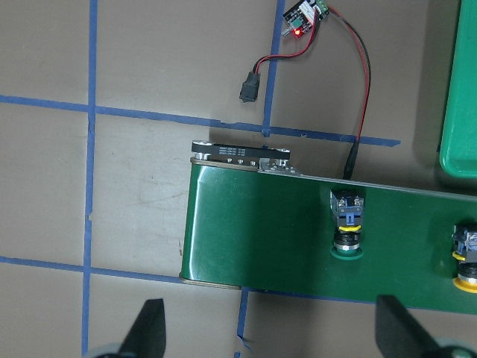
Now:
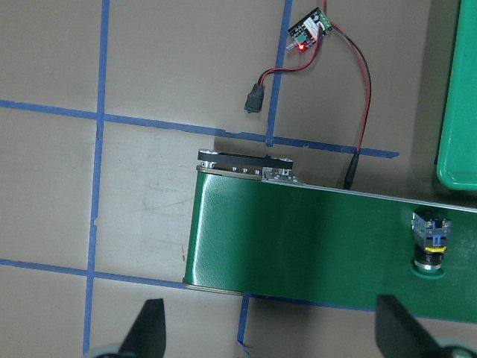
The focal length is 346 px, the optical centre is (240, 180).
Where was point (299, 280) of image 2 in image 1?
[298, 273]
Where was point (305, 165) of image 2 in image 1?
[303, 155]
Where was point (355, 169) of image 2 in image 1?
[355, 158]
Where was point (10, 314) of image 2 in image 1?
[8, 311]
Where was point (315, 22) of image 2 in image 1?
[311, 5]
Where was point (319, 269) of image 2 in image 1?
[318, 262]
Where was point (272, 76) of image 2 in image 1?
[267, 63]
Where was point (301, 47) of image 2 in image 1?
[297, 32]
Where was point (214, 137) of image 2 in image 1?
[209, 128]
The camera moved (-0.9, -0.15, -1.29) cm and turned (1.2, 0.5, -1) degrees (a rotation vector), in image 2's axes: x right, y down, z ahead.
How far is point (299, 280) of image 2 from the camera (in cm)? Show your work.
In image 1: (298, 273)
Lens distortion: small
Without the rotation = (298, 273) rotated by (-1.2, -0.5, 1) degrees = (294, 282)
Shift in x = 294 - 299 = -5 px, too small to triangulate
Depth by eye ≈ 44.3 cm
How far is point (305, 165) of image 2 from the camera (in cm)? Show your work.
In image 1: (303, 155)
Lens distortion: small
Without the rotation = (303, 155) rotated by (-1.2, -0.5, 1) degrees = (300, 163)
Shift in x = 300 - 305 = -5 px, too small to triangulate
Depth by eye ≈ 49.5 cm
